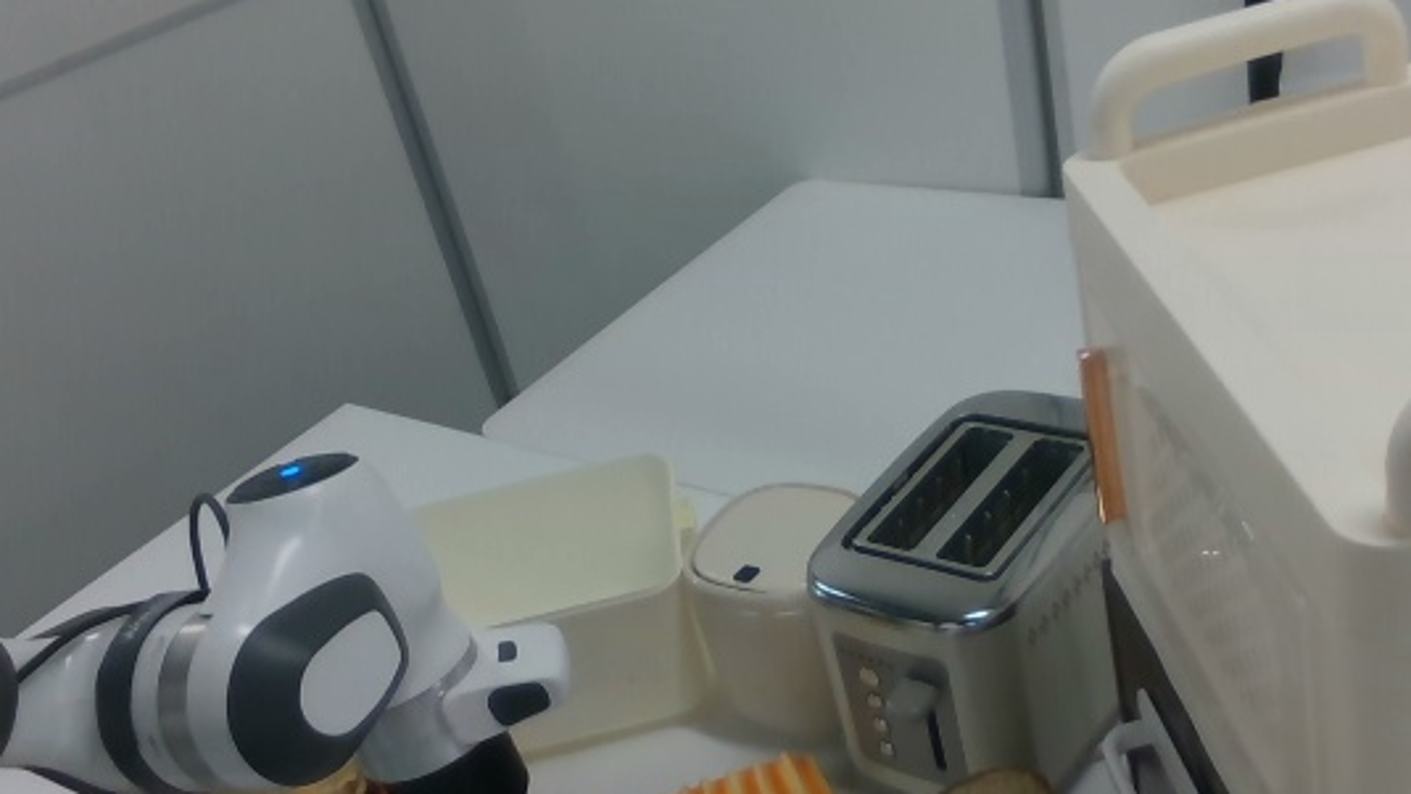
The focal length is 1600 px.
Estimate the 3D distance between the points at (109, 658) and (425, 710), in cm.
16.2
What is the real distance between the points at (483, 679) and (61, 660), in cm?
21.2
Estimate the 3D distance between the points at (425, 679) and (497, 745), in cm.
7.2
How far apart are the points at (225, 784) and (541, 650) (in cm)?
18.9
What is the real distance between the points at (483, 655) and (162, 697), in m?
0.182
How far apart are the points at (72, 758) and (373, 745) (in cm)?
15.0
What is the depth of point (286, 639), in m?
0.761
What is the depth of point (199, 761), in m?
0.764
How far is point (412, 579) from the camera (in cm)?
84.6
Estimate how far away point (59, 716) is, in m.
0.786
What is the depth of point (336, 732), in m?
0.774
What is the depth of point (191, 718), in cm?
75.5
